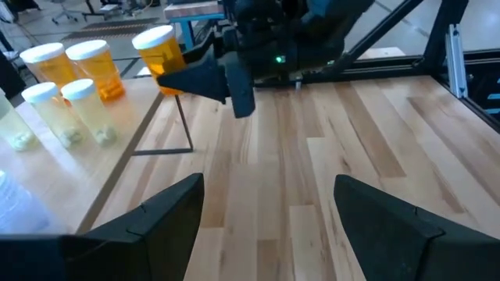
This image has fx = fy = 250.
To center the gripper on the white cap at (44, 51), go left or right?

left

by how far is the white cap at (44, 51) above or below the gripper axis in the wrist cam image
Measure in inches.

2.2 in up

Estimate how much forward motion is left before the fingertips draw level with the white cap at (44, 51). Measure in inches.

8.4 in

